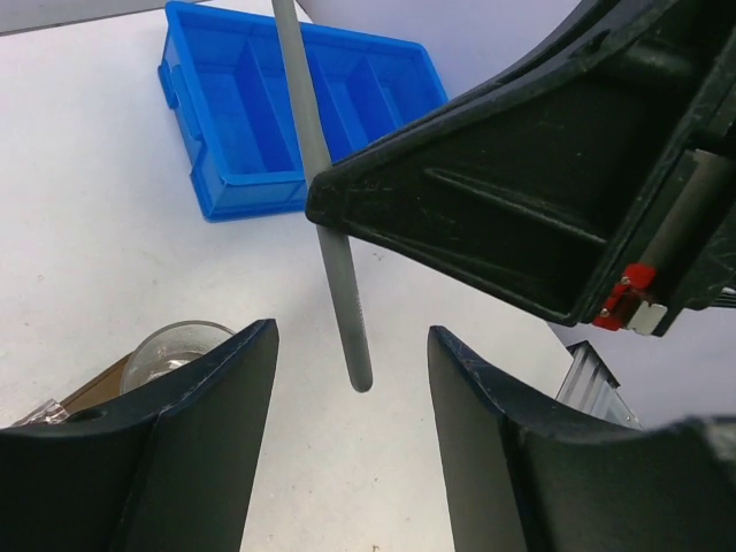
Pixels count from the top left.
Q: What's the distance to point <308, 485> from the camera position (cm)?
A: 41.8 cm
Q: Need to know how much deeper point <61, 148> is than point <537, 297>. Measure in cm.
A: 28.6 cm
Q: How far would I have to move to get from point <510, 439> to point <533, 353> in a straight line (cm)?
A: 63.3 cm
Q: Which is further off, point <150, 53> or point <177, 446>?
A: point <150, 53>
